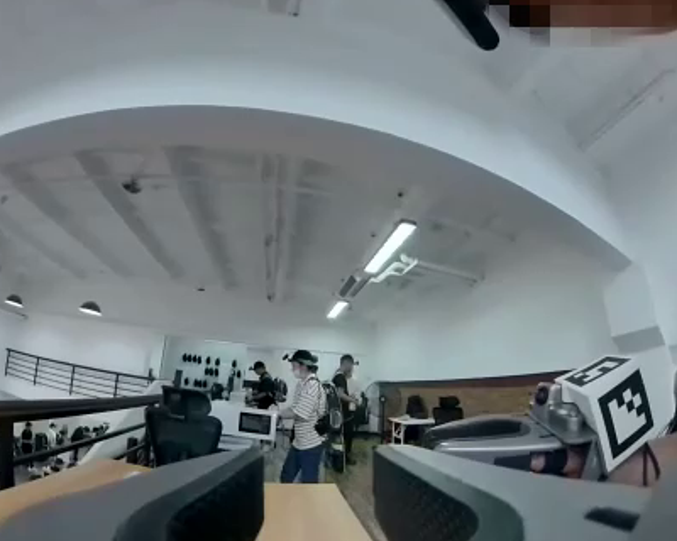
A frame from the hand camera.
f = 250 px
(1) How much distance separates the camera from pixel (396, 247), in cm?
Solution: Maybe 295.8 cm.
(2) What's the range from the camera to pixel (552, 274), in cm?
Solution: Roughly 233.7 cm.
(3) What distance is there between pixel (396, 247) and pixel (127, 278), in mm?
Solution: Just about 6469 mm.
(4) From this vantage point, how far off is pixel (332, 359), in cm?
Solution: 589.9 cm.
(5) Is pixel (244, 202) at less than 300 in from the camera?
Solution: yes
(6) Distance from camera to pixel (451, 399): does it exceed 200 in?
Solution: no
